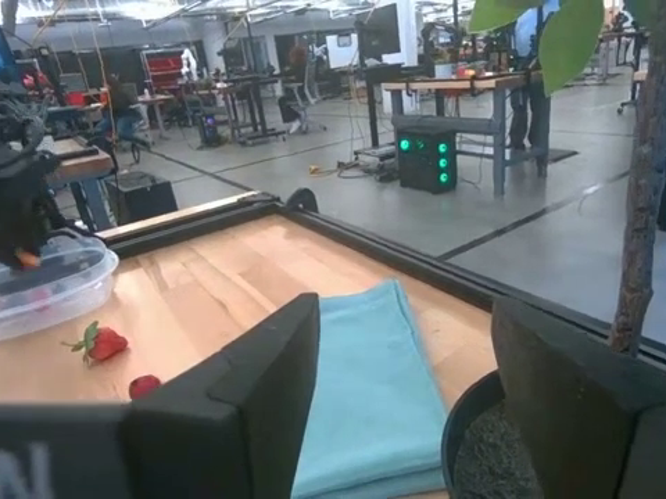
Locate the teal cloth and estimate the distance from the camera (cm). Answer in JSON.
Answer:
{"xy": [371, 374], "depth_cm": 36.0}

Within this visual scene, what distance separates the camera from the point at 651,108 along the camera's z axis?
113 mm

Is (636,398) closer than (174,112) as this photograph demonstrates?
Yes

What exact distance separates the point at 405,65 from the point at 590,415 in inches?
152.88

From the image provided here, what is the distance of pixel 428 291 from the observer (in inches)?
19.63

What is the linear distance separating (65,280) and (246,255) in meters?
0.227

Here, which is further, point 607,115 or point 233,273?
point 607,115

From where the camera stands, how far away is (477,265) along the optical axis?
236.7 centimetres

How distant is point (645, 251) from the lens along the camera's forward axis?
0.407 feet

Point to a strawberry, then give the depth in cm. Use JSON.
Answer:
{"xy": [103, 341], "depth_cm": 46.2}

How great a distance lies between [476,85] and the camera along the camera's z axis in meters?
3.059

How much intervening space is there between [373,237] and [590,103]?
4.956m

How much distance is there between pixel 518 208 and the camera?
3022 mm

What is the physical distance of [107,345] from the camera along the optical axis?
1.513 ft

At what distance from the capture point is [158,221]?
813 mm

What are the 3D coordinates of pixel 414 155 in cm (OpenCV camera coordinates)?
(64.7, -74.4, 354.7)

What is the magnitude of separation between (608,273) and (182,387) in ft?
8.129

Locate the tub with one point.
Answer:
(24, 290)

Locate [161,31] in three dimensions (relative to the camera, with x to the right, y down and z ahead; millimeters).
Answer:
(-1585, -2029, 4270)

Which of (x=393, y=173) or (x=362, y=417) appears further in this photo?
(x=393, y=173)
